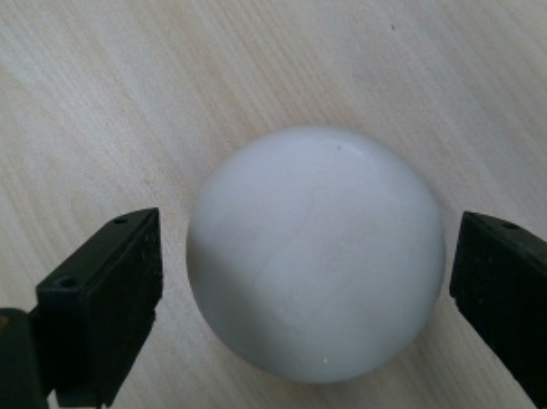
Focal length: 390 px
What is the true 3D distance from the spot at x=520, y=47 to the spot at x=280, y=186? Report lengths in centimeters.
Best guess: 9.1cm.
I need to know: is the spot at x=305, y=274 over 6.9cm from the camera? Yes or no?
yes
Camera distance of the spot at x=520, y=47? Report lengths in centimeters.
12.1cm or so.
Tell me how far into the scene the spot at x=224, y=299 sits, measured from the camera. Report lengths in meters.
About 0.095m from the camera.
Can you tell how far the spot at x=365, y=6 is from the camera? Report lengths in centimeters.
Approximately 12.2cm.
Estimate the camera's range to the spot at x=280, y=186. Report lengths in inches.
3.7in.
